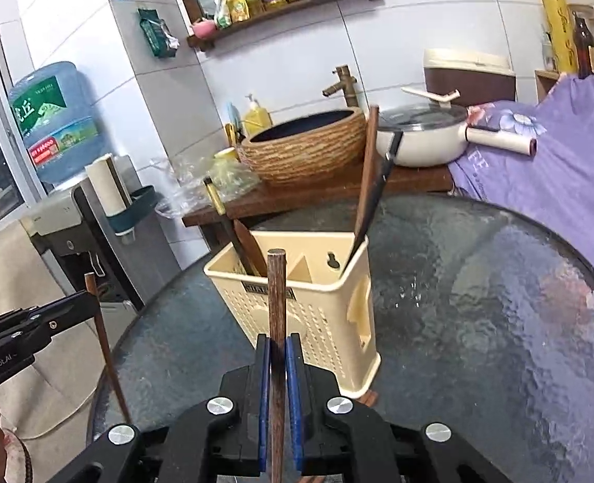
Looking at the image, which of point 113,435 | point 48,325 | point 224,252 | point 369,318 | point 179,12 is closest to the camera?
point 113,435

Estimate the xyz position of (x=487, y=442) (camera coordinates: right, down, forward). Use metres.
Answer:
(0.177, 0.176, 0.210)

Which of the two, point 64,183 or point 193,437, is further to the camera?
point 64,183

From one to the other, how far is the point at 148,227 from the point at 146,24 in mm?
717

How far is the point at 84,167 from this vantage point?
33.15 inches

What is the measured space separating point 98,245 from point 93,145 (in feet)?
1.097

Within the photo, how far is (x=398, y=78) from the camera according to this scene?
3.308 ft

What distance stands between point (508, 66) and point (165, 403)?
3.936ft

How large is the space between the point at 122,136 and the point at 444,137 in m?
0.972

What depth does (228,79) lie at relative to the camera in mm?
1147

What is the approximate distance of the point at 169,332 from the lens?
0.486m

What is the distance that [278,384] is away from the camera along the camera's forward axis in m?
0.117

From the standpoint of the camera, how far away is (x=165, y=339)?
473 mm

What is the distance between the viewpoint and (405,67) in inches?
38.48

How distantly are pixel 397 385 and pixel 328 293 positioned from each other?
158 millimetres

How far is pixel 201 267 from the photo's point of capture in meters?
0.649

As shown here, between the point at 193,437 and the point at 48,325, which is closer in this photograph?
the point at 193,437

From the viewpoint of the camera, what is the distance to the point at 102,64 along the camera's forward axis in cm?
78.7

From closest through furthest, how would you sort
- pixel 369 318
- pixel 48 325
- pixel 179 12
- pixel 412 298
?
pixel 48 325 < pixel 369 318 < pixel 412 298 < pixel 179 12

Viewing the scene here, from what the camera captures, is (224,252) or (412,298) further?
(412,298)

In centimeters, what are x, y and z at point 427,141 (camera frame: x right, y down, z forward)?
(31.2, -23.8, 69.2)

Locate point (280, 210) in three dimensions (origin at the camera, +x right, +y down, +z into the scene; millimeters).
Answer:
(-44, -86, 871)

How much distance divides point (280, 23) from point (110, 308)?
1.212 meters
